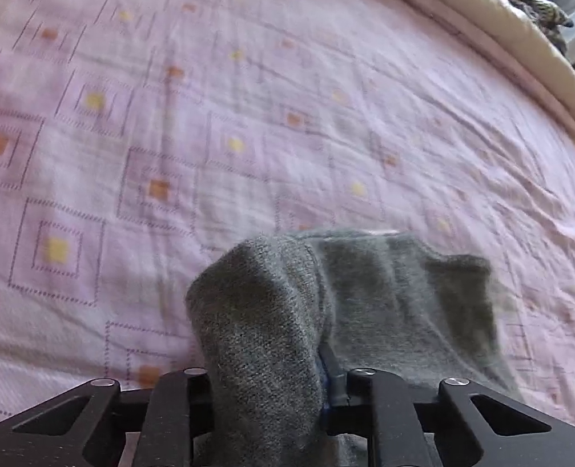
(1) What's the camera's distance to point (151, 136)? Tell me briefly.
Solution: About 204 mm.
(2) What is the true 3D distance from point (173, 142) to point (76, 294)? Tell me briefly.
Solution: Looks like 95 mm.
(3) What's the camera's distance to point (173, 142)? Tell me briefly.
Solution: 209 mm, roughly.
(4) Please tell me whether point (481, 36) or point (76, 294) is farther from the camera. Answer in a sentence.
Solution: Point (481, 36) is farther.
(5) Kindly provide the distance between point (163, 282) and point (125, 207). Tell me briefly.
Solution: roughly 39 mm
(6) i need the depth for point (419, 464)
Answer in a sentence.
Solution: That's 62 mm.
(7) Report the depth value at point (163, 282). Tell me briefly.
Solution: Roughly 173 mm.
